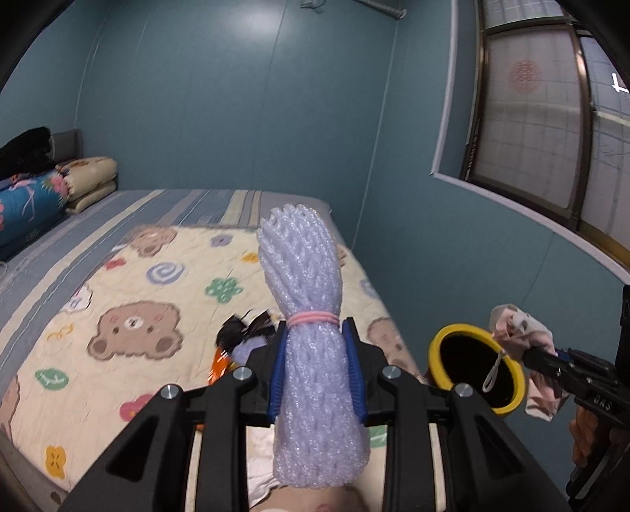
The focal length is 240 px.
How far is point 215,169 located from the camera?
5.220 ft

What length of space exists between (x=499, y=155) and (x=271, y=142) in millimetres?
1439

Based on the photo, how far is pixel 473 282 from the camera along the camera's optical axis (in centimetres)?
71.2

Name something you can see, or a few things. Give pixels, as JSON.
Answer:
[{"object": "white foam fruit net", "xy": [311, 315]}]

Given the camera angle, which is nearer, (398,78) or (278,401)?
(278,401)

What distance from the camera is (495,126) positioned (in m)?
0.710

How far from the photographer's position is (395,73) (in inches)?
49.70

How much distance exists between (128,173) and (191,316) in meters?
1.831

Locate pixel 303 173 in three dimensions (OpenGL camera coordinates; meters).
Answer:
(-0.085, 0.696, -1.698)

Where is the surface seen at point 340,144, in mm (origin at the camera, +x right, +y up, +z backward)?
(188, 906, -1616)

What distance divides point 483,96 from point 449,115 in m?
0.250

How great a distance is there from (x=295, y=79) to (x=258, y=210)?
1.035 meters

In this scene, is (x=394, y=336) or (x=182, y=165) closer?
(x=394, y=336)

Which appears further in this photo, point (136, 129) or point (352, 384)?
point (136, 129)

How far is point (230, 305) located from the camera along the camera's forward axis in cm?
53.3

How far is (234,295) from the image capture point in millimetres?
562

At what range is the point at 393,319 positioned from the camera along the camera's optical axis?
1.251 m

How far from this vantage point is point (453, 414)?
0.190ft
